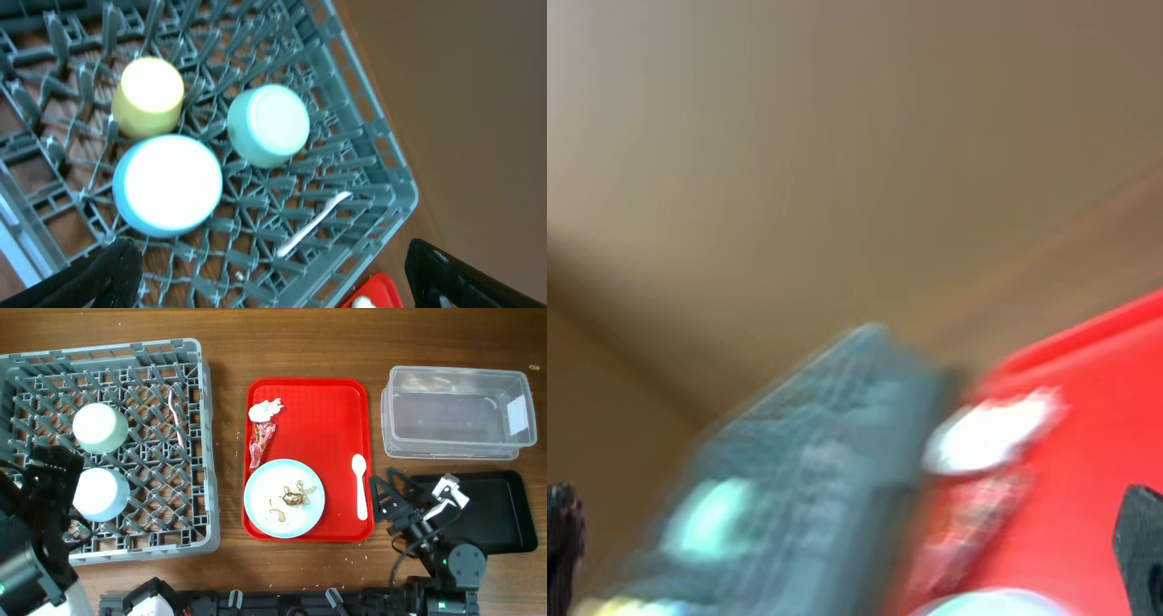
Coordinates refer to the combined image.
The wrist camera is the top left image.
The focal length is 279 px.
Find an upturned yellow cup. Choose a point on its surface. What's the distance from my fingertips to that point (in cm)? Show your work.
Where the fingertips would meet: pixel (271, 253), depth: about 9.5 cm
Upturned yellow cup: pixel (150, 97), depth: about 27.7 cm
Forward = object depth - fingertip depth = 27.7 - 9.5 = 18.2 cm
Right of the fingertips: about -12.2 cm
Down from the fingertips: about -9.1 cm
Straight-line distance = sqrt(forward^2 + right^2 + down^2) = sqrt(18.2^2 + (-12.2)^2 + (-9.1)^2) = 23.7 cm
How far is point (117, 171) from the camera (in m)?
0.281
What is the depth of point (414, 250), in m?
0.090
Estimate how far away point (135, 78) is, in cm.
27.4
